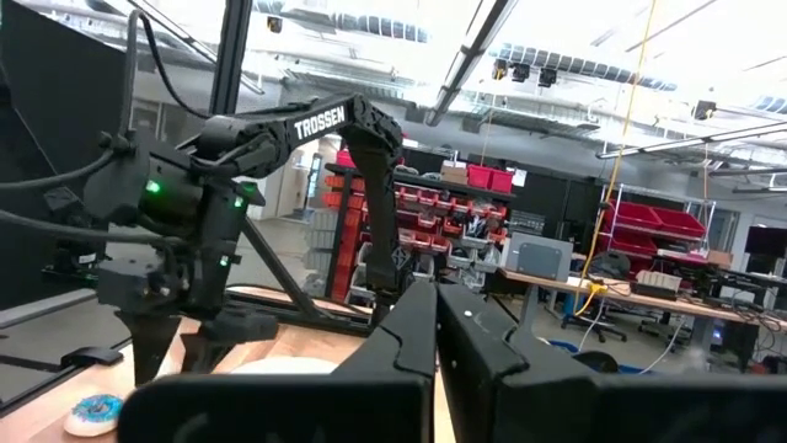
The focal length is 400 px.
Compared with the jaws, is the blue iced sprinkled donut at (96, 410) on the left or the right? Left
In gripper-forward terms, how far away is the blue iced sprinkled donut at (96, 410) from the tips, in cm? 20.2 centimetres
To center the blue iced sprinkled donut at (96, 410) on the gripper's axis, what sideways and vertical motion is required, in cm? Left by 30.7 centimetres, then down by 25.4 centimetres
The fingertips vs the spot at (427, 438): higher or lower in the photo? Higher
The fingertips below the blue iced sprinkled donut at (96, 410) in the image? No
